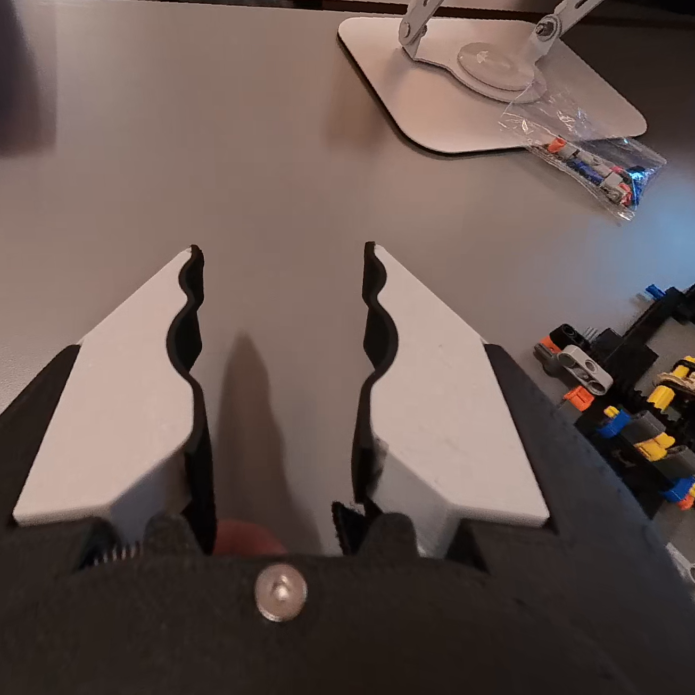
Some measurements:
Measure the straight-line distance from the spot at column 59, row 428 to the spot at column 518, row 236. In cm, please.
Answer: 26.0 cm
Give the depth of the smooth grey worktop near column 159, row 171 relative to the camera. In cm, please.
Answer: 21.1 cm
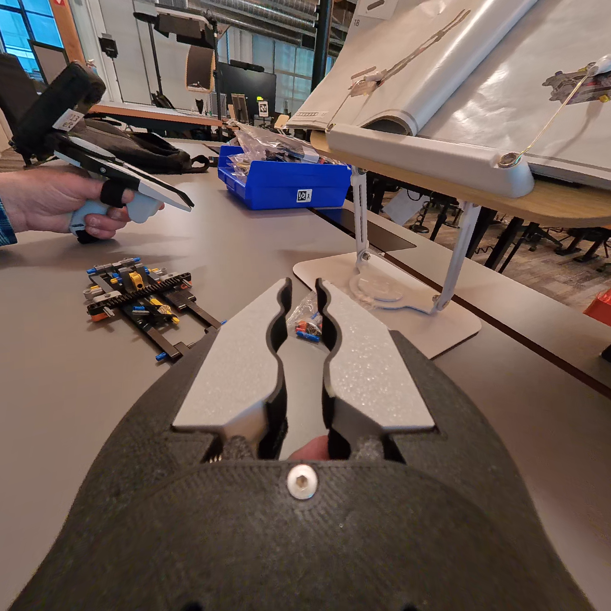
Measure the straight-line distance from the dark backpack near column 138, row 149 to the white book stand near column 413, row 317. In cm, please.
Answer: 85.1 cm
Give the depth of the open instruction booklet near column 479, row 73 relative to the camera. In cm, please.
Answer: 21.7 cm
